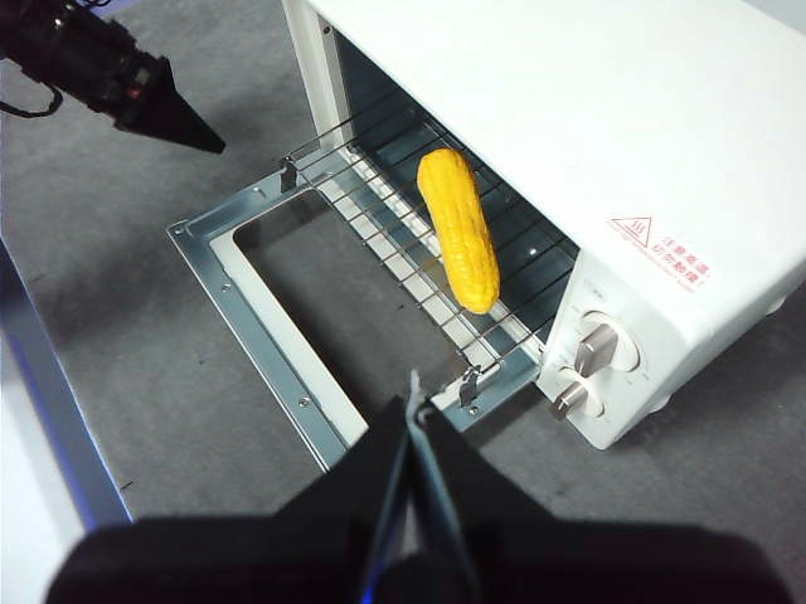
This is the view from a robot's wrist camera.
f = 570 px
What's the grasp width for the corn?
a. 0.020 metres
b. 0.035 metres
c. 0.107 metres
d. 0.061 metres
b. 0.035 metres
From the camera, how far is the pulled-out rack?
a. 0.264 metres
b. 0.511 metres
b. 0.511 metres
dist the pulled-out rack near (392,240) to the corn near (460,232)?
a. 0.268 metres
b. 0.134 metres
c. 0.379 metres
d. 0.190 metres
b. 0.134 metres
